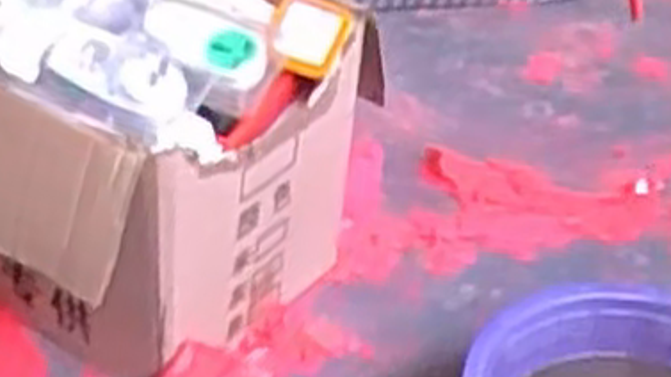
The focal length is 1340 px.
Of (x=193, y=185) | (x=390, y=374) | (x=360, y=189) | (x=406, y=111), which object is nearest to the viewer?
(x=193, y=185)

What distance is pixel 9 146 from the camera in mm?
1032

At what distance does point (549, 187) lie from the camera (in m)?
1.417

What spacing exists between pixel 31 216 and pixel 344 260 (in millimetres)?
379

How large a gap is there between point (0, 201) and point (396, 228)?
456 mm

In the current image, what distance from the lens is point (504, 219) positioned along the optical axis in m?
1.383

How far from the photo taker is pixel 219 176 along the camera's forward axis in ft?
3.441

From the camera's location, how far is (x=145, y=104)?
100.2cm

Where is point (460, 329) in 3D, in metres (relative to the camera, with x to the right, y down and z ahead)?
(0.119, 0.135, 1.283)

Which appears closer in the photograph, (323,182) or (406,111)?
(323,182)

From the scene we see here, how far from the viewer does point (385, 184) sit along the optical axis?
1.403 metres

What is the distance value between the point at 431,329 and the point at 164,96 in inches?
15.62

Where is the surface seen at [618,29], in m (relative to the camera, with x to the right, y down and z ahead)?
(0.362, -0.204, 1.709)

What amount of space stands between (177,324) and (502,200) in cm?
42.6

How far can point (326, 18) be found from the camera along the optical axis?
3.613ft

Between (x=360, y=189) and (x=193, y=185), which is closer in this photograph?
(x=193, y=185)

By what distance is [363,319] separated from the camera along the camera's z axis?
124.9 cm

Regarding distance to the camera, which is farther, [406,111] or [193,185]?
[406,111]

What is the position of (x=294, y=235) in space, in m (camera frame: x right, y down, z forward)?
(-0.038, 0.043, 1.227)

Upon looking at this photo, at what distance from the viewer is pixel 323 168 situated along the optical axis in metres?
1.264

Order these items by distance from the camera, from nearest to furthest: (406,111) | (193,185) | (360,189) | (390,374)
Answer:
(193,185)
(390,374)
(360,189)
(406,111)

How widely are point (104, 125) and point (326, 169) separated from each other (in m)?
0.326

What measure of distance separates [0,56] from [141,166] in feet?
0.591
